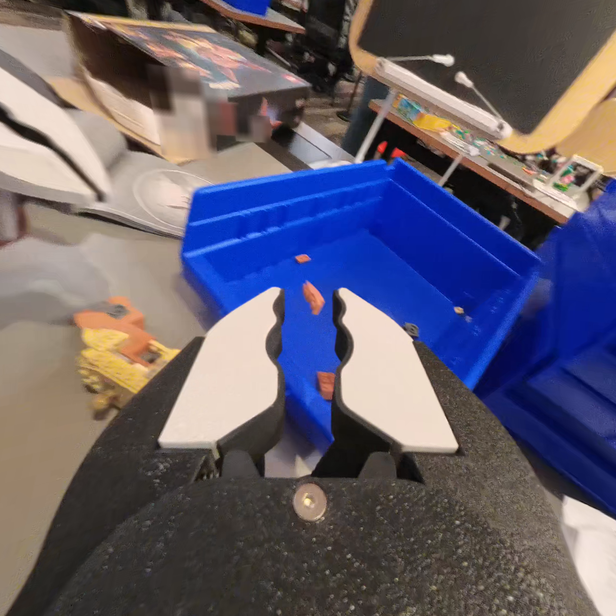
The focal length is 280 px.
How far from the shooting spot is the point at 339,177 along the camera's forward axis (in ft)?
0.956

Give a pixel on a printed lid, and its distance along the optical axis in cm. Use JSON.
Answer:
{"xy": [194, 55], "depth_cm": 44.0}

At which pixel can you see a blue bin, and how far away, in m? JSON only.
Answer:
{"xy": [266, 208], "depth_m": 0.246}

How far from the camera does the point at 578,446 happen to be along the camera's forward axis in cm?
21.7

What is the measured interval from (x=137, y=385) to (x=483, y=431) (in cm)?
17.1

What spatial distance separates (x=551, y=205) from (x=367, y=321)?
1.613m

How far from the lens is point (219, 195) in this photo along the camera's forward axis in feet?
0.674

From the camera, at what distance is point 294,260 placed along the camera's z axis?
32.9 centimetres

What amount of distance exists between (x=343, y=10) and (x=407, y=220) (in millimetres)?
3769

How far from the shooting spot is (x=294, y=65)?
366.7cm

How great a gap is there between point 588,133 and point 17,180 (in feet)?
6.045

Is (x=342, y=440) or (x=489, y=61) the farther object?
(x=489, y=61)

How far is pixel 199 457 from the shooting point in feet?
0.198

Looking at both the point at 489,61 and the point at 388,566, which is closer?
the point at 388,566

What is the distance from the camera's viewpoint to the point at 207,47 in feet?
1.593

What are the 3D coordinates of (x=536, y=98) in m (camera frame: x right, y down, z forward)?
(0.294, -0.269, 0.353)

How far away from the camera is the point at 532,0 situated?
0.326 meters

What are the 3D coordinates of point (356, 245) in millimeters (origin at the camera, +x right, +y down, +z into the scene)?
(68, -88, 385)
